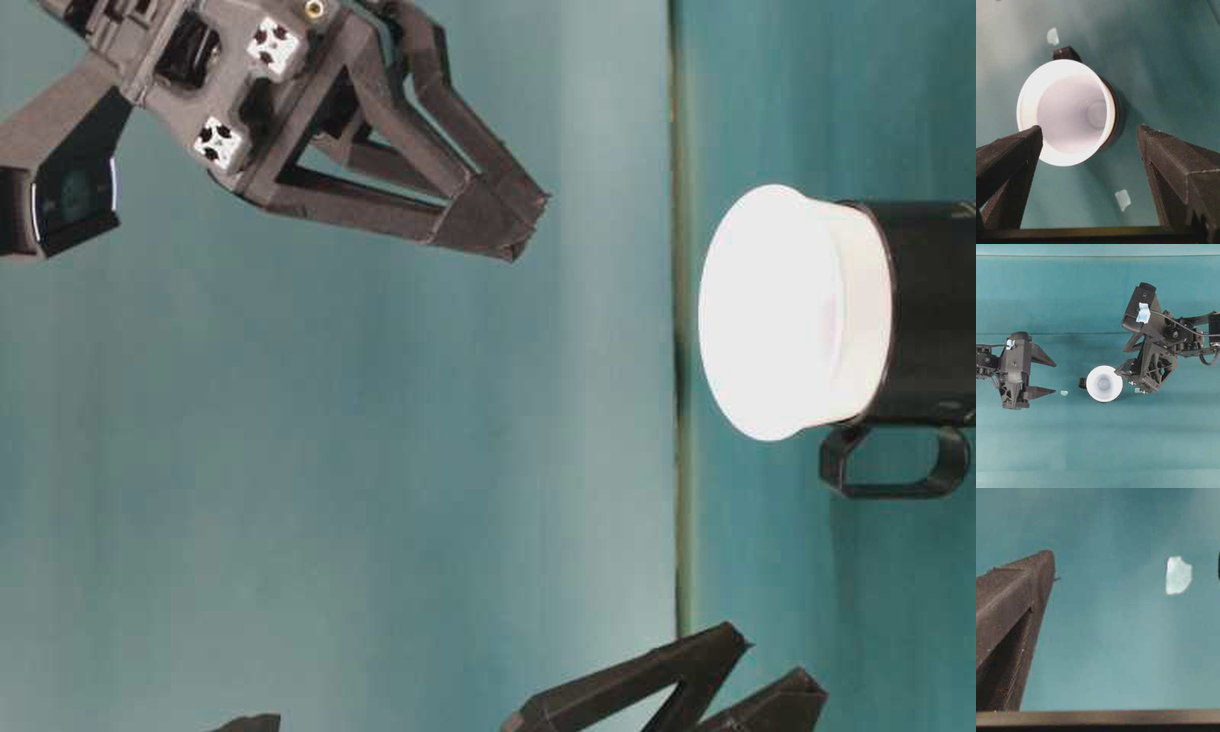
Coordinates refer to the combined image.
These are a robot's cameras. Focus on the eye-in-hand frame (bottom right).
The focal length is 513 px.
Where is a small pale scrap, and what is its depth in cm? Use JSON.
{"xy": [1178, 576], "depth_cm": 24.4}
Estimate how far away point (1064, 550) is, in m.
0.249
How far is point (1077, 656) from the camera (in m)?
0.236
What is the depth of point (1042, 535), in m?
0.252
